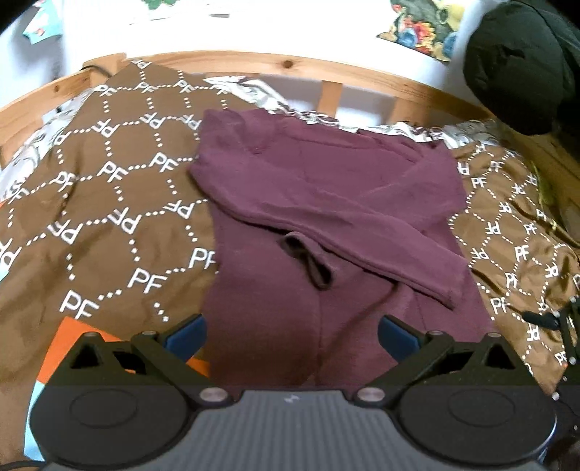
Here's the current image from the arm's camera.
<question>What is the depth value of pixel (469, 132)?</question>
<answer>49.0 cm</answer>
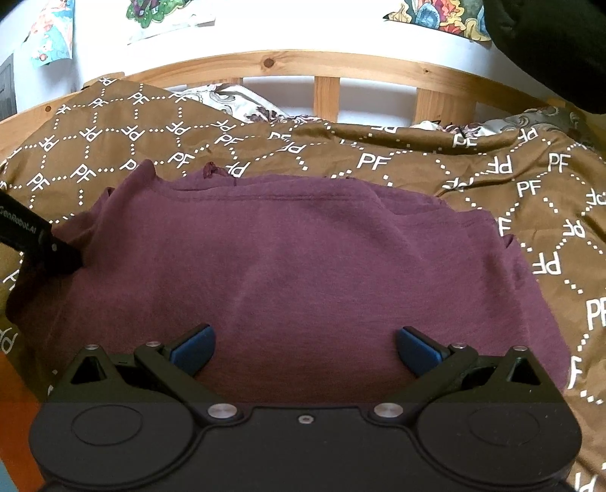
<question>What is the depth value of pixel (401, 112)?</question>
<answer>46.9 cm</answer>
